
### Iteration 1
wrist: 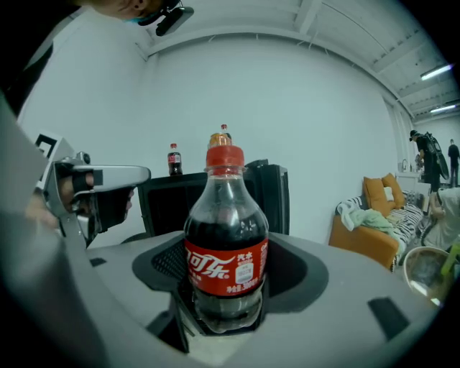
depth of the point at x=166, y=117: 82.1cm.

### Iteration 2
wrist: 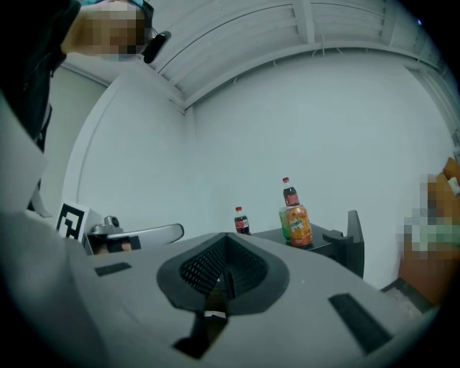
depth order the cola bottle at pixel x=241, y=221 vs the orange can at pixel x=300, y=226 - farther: The cola bottle.
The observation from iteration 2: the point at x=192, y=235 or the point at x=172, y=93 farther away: The point at x=172, y=93.
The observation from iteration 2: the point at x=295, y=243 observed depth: 25.7cm.
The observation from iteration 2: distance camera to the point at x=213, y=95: 132.1cm.
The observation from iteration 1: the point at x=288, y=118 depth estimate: 78.0cm.
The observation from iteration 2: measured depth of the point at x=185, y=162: 122.4cm.
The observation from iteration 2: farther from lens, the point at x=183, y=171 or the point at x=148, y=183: The point at x=183, y=171.
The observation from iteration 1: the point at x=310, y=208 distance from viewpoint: 81.6cm.
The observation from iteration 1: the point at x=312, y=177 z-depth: 80.1cm.
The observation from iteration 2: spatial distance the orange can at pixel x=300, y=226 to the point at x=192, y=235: 96.3cm.
